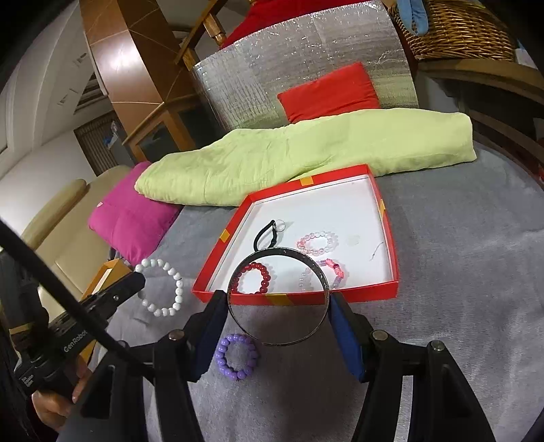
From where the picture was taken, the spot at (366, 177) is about 14.0 in away.
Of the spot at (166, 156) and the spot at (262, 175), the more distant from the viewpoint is the spot at (166, 156).
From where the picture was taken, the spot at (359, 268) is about 8.9 in away.
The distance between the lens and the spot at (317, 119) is 23.9 in.
